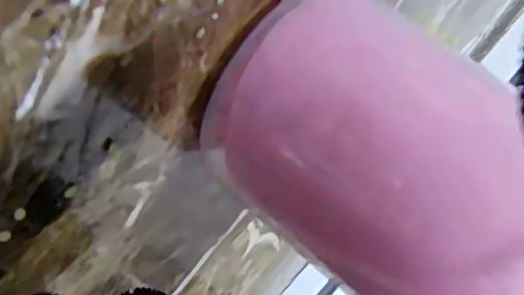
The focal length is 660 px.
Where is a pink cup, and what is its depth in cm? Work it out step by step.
Pixel: (391, 166)
Edges: (313, 264), (490, 73)
Size in the image = √((490 - 313)² + (264 - 73)²) = 260 px
Real size ≈ 5.6 cm
Depth = focal length · real size / size in the image = 660 · 5.6 / 260 = 14.2 cm
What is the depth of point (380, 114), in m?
0.133
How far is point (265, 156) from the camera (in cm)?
14.4
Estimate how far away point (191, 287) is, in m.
0.253
